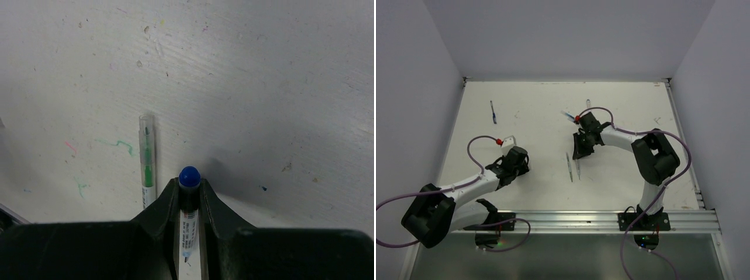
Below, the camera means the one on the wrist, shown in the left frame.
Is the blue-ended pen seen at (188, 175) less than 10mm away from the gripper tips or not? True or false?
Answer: false
